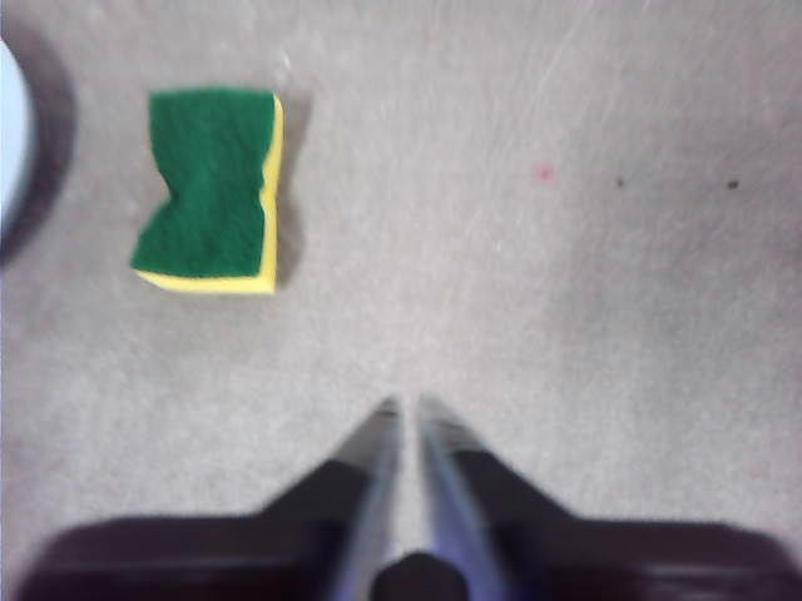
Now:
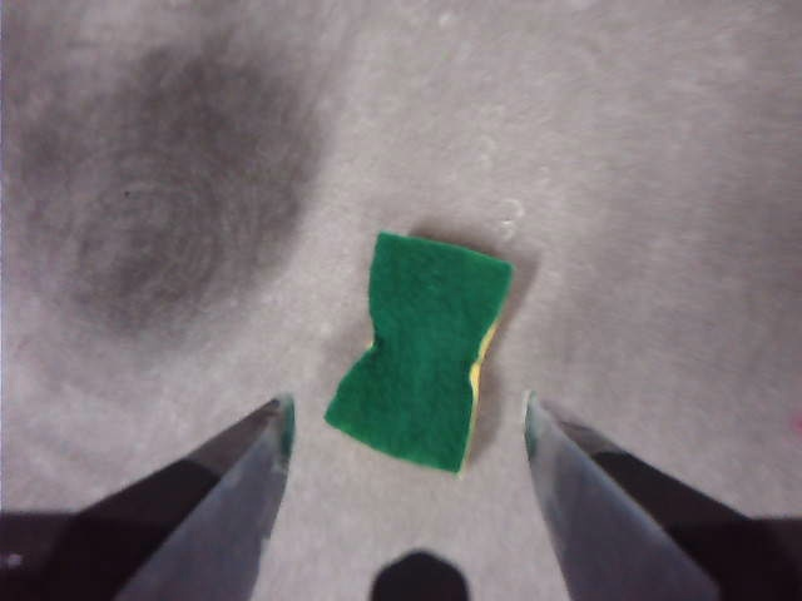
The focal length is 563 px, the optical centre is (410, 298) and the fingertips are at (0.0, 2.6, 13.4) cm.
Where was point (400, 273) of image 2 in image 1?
[173, 121]
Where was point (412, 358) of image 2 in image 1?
[200, 193]
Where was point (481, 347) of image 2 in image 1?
[265, 172]
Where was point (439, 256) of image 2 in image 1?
[203, 97]
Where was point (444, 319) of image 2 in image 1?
[222, 152]
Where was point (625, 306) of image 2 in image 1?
[390, 119]
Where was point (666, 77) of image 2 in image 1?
out of view
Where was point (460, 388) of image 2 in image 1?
[251, 210]
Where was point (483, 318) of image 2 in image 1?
[258, 143]
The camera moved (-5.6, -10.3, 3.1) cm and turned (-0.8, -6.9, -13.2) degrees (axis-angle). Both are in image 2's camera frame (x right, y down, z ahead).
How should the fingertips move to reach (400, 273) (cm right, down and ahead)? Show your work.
In image 1: (173, 121)
Lens distortion: small
Corrected for the turn = (173, 121) rotated by (0.8, 6.9, 13.2) degrees = (293, 79)
Shift in y = 79 - 273 = -194 px
Pixels from centre = 79 - 298 = -219 px
Depth = (focal length · move down - pixels from centre · move ahead) / shift = (563 · (-10.3) - (-219) · 3.1) / (-194) = (-5798.9 - (-678.9)) / (-194) = -5120 / (-194) = 26.4 cm
Right of the camera = (x - centre x) · depth / focal length = (400 - 410) · 26.4 / 563 = -0.5 cm
Down from the camera = (y - centre y) · depth / focal length = (273 - 298) · 26.4 / 563 = -1.2 cm
From the fingertips = (right, down, depth) - fingertips = (-0.5, -1.2, 26.4) - (0.0, 2.6, 13.4) = (-0.5, -3.8, 13.0) cm
If I closed now, would that point be between the fingertips? no
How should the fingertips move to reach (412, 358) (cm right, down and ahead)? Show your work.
In image 1: (200, 193)
Lens distortion: small
Corrected for the turn = (200, 193) rotated by (0.8, 6.9, 13.2) degrees = (302, 152)
Shift in y = 152 - 358 = -206 px
Pixels from centre = 152 - 298 = -146 px
Depth = (focal length · move down - pixels from centre · move ahead) / shift = (563 · (-10.3) - (-146) · 3.1) / (-206) = (-5798.9 - (-452.6)) / (-206) = -5346.3 / (-206) = 26.0 cm
Right of the camera = (x - centre x) · depth / focal length = (412 - 410) · 26.0 / 563 = 0.1 cm
Down from the camera = (y - centre y) · depth / focal length = (358 - 298) · 26.0 / 563 = 2.8 cm
From the fingertips = (right, down, depth) - fingertips = (0.1, 2.8, 26.0) - (0.0, 2.6, 13.4) = (0.1, 0.2, 12.6) cm
If I closed now, would that point be between the fingertips? no
